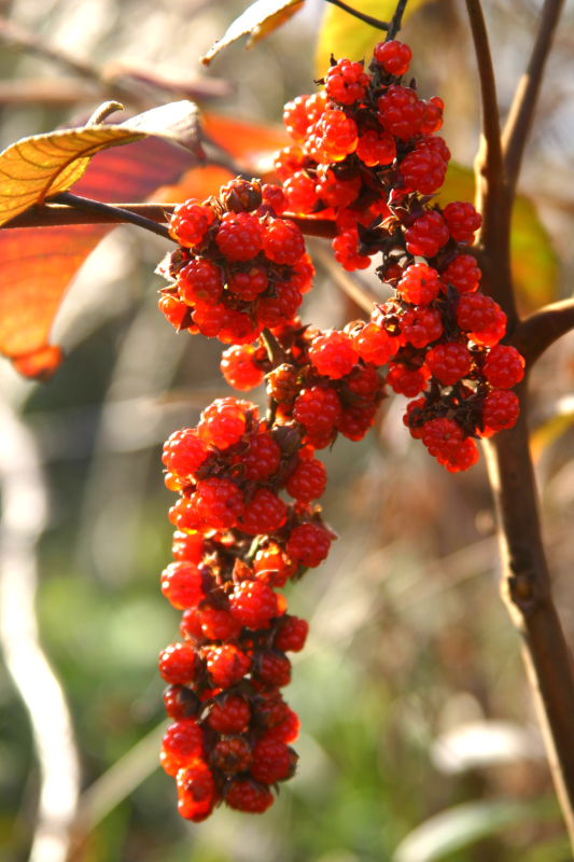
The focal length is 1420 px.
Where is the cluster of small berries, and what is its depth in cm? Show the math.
Position in the image: (237, 601)
Endpoints: (208, 815), (247, 401)
Size in the image = sqrt((247 - 208)^2 + (815 - 401)^2) = 416 px
Physical size ≈ 7.4 cm
Distance = focal length * physical size / size in the image = 1420 * 7.4 / 416 = 25.3 cm
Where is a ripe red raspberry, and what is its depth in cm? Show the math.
Position in the image: (196, 792)
Endpoints: (195, 822), (197, 760)
Size in the image = sqrt((197 - 195)^2 + (822 - 760)^2) = 62 px
Physical size ≈ 1.1 cm
Distance = focal length * physical size / size in the image = 1420 * 1.1 / 62 = 25.2 cm
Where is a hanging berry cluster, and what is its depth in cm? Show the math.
Position in the image: (310, 401)
Endpoints: (192, 816), (402, 45)
Size in the image = sqrt((402 - 192)^2 + (816 - 45)^2) = 799 px
Physical size ≈ 14.0 cm
Distance = focal length * physical size / size in the image = 1420 * 14.0 / 799 = 24.9 cm
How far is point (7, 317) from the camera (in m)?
0.306
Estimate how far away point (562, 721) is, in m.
0.281
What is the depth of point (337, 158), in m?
0.246
